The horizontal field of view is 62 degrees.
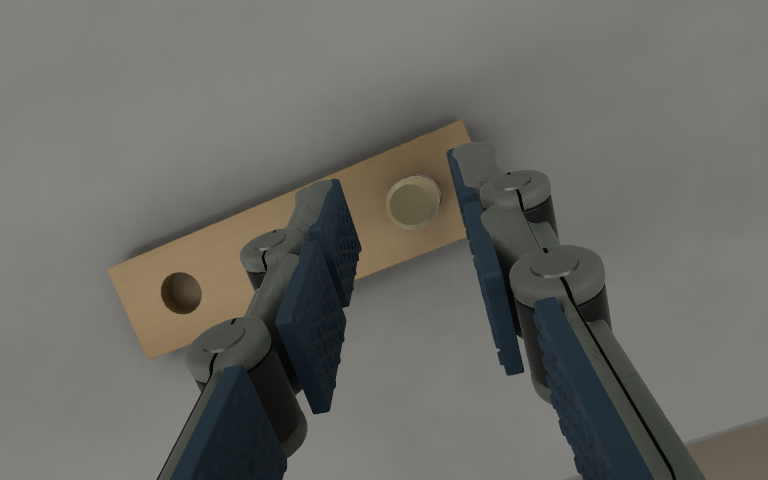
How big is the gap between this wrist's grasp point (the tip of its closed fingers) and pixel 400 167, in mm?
66

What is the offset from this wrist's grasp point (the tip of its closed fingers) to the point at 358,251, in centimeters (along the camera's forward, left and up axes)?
(2.2, 1.3, -0.6)

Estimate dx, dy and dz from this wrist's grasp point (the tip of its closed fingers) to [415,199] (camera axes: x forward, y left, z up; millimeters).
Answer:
(30, -5, 10)

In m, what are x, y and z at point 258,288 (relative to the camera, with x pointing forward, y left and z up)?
(0.151, 0.030, -0.011)

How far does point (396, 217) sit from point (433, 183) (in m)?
0.027

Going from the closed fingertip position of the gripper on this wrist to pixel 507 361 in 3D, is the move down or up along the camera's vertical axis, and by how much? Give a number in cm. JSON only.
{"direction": "down", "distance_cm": 2.6}

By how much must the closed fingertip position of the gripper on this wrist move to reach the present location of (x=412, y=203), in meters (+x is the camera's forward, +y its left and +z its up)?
(0.030, -0.004, 0.009)

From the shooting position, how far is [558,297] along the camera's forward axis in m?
0.104

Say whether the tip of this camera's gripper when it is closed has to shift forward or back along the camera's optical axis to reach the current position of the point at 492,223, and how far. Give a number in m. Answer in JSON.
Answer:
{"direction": "back", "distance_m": 0.038}

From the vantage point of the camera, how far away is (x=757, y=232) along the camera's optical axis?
0.762 feet

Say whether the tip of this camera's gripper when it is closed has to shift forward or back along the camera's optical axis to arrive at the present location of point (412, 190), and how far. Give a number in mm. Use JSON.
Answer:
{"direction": "forward", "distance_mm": 30}

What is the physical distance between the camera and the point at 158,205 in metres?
0.261

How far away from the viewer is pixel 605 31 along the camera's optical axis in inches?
9.04

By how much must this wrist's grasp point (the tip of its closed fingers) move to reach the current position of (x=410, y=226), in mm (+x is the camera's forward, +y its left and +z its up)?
(32, -4, 2)

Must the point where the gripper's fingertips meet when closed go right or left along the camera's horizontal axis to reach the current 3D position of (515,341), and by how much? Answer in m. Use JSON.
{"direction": "right", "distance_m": 0.020}

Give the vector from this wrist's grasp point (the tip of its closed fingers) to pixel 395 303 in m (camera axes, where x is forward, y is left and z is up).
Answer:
(0.083, 0.000, -0.027)

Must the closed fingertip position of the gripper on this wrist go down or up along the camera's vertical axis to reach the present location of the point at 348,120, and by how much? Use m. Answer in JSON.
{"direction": "up", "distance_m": 0.044}

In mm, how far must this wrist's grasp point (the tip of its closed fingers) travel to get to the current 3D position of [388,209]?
34

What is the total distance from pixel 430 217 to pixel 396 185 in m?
0.015
